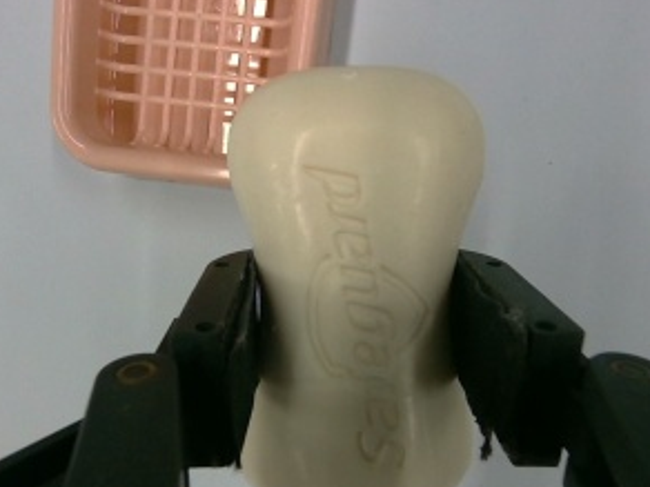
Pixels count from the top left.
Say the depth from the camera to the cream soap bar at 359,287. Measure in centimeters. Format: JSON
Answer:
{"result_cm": 8}
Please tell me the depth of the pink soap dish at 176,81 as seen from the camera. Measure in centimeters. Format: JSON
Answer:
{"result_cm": 17}
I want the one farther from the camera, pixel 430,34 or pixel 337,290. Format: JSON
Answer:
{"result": "pixel 430,34"}
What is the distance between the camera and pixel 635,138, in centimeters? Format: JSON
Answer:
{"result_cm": 18}
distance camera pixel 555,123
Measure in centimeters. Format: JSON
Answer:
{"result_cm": 18}
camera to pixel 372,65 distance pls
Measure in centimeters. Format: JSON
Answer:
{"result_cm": 18}
